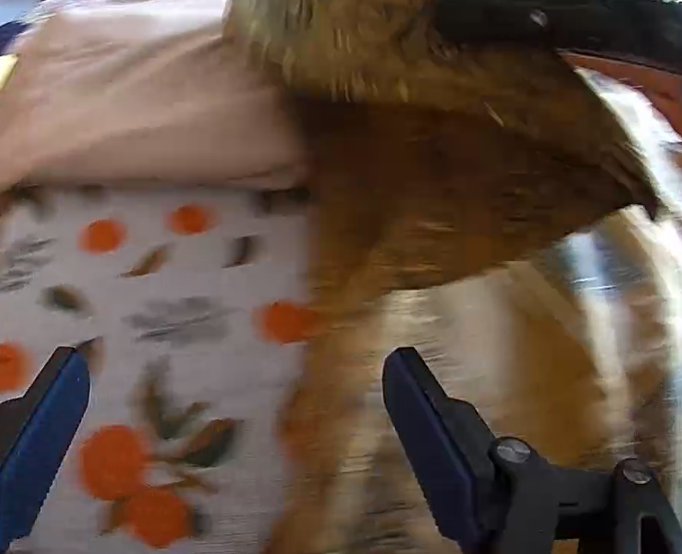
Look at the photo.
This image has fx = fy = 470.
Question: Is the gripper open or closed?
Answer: The gripper is open.

Question: Measure the spot at (131, 104) to the spot at (124, 335), straight line.
Answer: 11.8 cm

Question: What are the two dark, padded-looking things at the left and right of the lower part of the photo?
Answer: They are the fingers of the gripper.

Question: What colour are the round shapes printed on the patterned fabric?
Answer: Orange

Question: I want to know how far the spot at (124, 335) is from the camera.
Answer: 15.5 cm

